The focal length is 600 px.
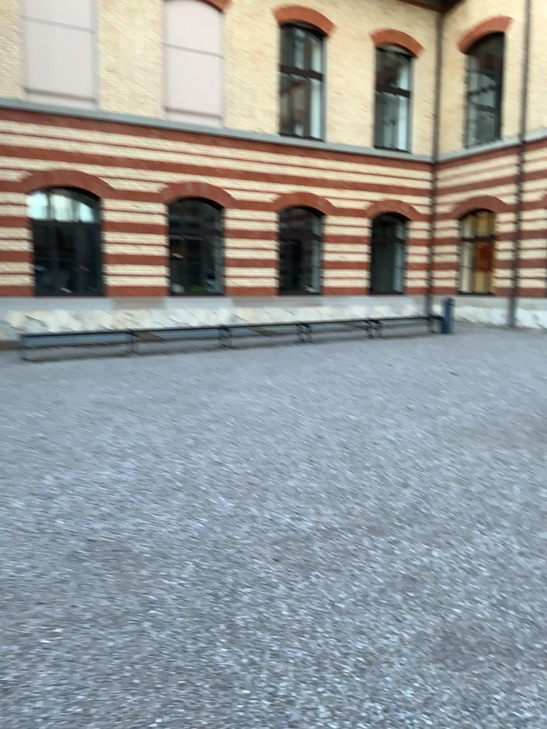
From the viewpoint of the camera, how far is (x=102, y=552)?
3.37 meters

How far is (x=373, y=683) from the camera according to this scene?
2.33 metres

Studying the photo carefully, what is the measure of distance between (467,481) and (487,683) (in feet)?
7.55

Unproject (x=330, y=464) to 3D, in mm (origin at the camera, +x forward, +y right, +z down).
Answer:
(4922, 476, 881)

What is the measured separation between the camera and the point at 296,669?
2.40m

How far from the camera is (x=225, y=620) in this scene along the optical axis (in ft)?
8.87

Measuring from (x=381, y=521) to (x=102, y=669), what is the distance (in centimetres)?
199

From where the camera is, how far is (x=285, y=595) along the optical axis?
2924 mm

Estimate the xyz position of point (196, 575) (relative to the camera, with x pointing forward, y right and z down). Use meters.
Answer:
(3.12, -0.39, 1.13)

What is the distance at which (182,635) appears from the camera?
2600 millimetres

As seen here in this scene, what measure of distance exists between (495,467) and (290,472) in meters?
1.64

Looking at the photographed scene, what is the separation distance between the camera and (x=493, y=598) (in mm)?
2916

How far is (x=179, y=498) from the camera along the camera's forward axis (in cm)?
419

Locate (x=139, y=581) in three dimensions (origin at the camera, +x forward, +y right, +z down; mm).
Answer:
(3059, -675, 1142)

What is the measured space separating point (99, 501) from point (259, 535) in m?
1.22

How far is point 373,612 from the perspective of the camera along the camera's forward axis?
2783mm
